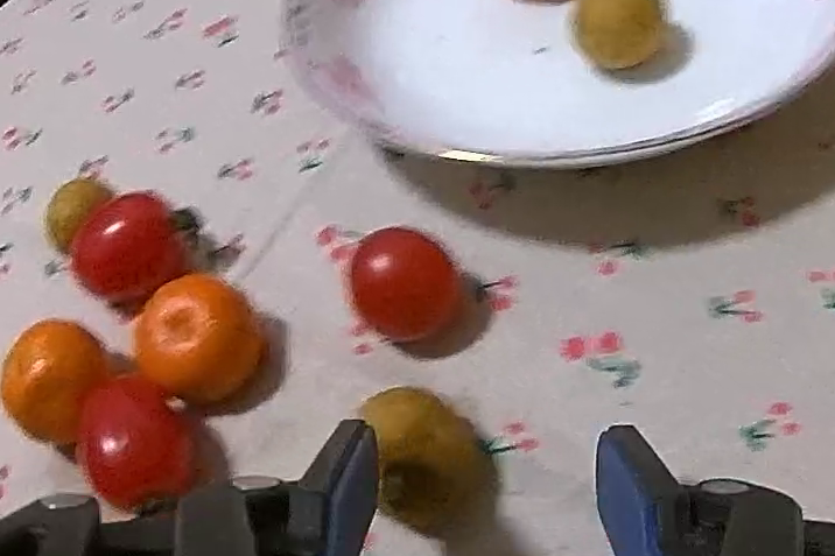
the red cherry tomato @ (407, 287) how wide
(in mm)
Somewhere near 30 millimetres.
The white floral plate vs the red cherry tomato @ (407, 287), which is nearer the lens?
The red cherry tomato sits closer.
